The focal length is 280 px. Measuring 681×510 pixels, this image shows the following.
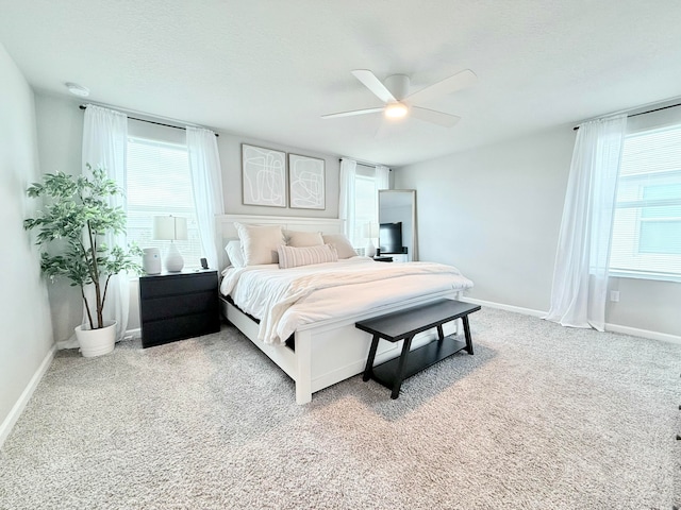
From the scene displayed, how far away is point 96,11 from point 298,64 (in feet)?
4.02

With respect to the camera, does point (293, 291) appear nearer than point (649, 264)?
Yes

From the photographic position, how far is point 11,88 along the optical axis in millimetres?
2012

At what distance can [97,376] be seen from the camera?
87.4 inches

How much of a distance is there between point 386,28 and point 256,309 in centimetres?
227

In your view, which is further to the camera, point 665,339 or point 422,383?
point 665,339

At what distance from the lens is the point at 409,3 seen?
1.56m

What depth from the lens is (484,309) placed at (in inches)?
162

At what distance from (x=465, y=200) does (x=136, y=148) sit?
456 centimetres

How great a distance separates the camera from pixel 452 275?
9.63 feet

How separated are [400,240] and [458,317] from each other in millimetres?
3022

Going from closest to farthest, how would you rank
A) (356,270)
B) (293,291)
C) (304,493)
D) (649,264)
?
(304,493) < (293,291) < (356,270) < (649,264)

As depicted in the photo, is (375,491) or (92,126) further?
(92,126)

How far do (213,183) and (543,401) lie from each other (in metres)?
3.87

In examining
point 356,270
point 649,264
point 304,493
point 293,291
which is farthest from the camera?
point 649,264

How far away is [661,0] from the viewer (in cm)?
154

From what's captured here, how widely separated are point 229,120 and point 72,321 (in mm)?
2678

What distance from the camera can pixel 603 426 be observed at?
1652 millimetres

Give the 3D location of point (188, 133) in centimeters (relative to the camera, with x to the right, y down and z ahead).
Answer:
(-181, -145, 329)

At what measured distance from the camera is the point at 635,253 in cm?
309

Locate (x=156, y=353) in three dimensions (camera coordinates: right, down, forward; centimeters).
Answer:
(-176, 94, 265)

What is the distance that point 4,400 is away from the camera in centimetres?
160

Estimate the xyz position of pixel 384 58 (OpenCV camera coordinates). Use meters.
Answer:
(0.33, -1.47, 2.07)
